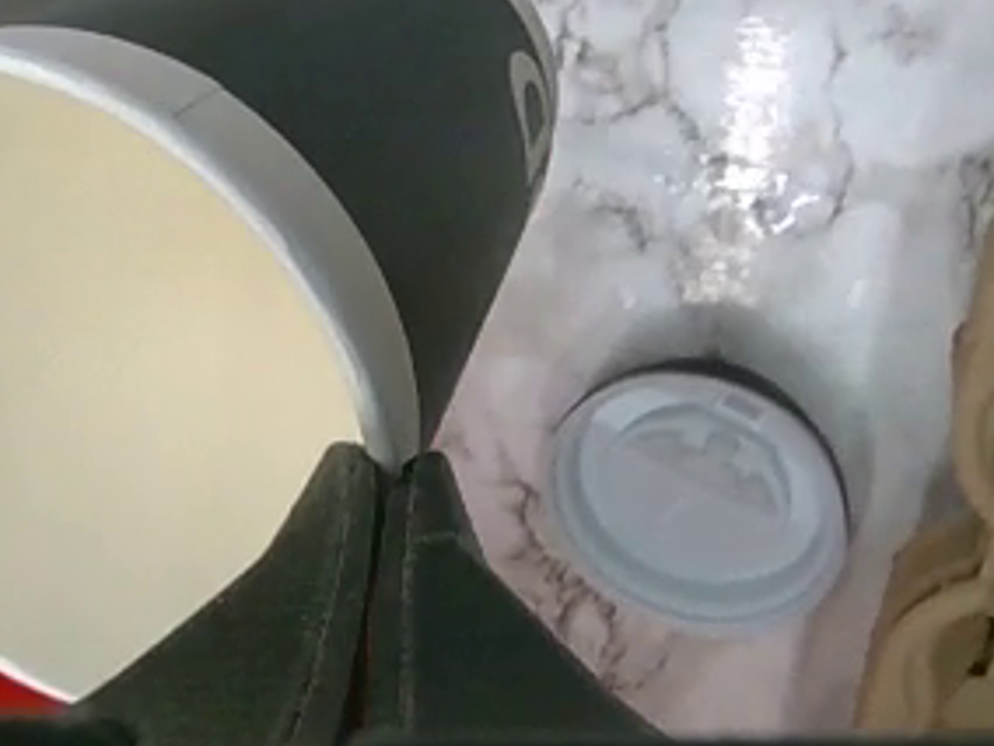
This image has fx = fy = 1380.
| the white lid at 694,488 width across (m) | 0.09 |
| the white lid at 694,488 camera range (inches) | 17 |
